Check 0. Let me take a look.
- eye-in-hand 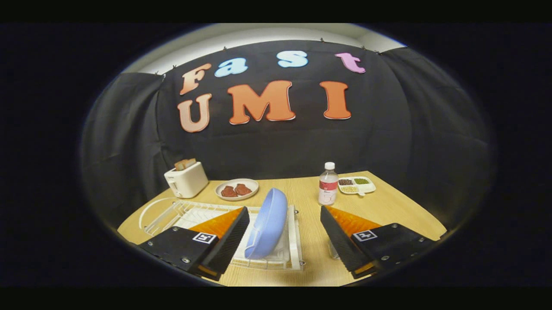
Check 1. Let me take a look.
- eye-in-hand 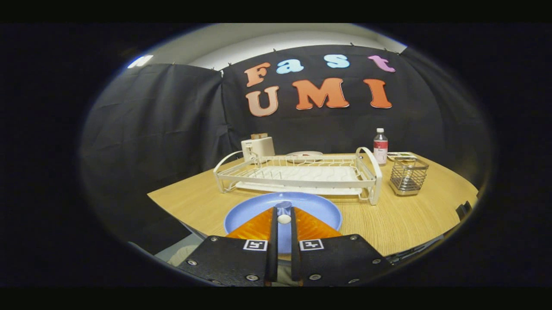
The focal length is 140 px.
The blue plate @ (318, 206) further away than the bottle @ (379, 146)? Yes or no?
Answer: no
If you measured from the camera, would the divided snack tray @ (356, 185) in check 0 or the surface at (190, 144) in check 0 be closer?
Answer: The divided snack tray @ (356, 185) in check 0 is closer to the camera.
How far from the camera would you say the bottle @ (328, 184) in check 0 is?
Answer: Depth: 386 mm.
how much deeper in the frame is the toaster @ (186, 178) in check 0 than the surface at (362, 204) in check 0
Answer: Just about 110 mm.
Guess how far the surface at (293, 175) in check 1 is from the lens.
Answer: Somewhere near 486 mm.
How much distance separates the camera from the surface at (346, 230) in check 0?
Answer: Close to 88 mm.
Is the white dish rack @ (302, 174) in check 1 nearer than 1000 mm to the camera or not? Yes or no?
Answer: yes
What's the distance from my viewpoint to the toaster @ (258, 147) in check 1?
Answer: The depth is 705 mm.
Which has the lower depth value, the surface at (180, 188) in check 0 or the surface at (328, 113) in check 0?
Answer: Going with the surface at (180, 188) in check 0.
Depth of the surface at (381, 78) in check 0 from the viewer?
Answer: 511 mm or so.
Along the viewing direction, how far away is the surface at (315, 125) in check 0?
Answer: Roughly 652 mm from the viewpoint.
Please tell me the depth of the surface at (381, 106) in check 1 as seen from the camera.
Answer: It's about 632 mm away.
